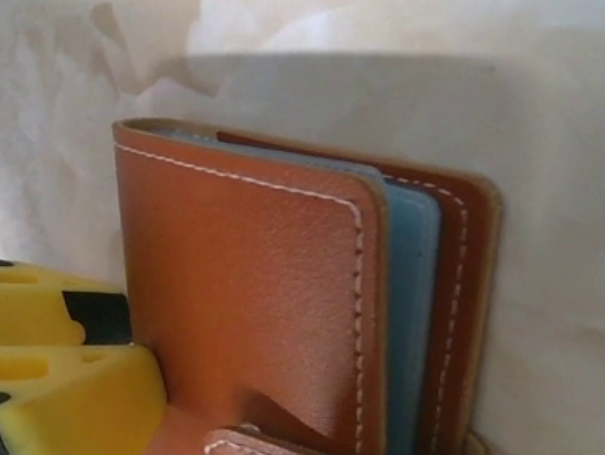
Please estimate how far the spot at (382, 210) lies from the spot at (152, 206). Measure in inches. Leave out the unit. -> 2
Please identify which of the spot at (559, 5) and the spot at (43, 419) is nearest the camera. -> spot at (559, 5)
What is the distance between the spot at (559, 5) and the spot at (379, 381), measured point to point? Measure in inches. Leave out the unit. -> 2
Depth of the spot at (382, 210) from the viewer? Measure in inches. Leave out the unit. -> 3
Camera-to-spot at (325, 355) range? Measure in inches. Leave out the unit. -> 4
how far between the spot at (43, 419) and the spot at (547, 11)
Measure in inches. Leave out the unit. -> 4
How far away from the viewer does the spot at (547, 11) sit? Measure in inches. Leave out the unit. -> 3
